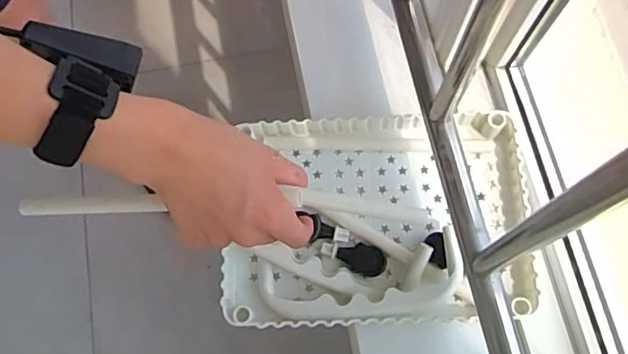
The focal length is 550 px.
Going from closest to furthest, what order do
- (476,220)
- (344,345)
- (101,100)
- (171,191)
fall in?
(101,100)
(171,191)
(476,220)
(344,345)

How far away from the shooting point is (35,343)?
3.070 feet

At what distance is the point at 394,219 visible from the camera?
1.776 feet

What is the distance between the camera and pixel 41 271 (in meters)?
0.976

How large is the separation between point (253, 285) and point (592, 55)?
49.6 centimetres

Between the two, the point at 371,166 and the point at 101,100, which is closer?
the point at 101,100

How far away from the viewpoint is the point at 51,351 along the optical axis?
3.068 feet

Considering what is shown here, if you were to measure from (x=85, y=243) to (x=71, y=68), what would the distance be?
76.1cm

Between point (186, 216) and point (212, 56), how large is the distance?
0.814 m

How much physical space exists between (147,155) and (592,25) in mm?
585

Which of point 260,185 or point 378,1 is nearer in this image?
point 260,185

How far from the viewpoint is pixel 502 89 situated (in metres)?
0.555

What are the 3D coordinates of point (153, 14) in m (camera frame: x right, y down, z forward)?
(-0.345, -0.351, 1.176)

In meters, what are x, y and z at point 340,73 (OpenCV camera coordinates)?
(0.028, -0.111, 0.588)

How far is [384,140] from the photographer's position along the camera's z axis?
562mm

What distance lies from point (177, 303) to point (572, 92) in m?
0.720

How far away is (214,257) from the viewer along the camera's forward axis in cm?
98.8

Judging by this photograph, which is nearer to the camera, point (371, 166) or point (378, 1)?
point (371, 166)

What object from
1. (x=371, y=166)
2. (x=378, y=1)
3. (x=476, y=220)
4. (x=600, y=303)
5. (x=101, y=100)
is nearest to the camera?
(x=101, y=100)

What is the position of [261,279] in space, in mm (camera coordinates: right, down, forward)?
(-50, 98, 522)

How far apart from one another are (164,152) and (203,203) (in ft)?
0.141

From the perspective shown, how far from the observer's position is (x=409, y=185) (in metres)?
0.552

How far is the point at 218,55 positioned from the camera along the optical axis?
1.117 m
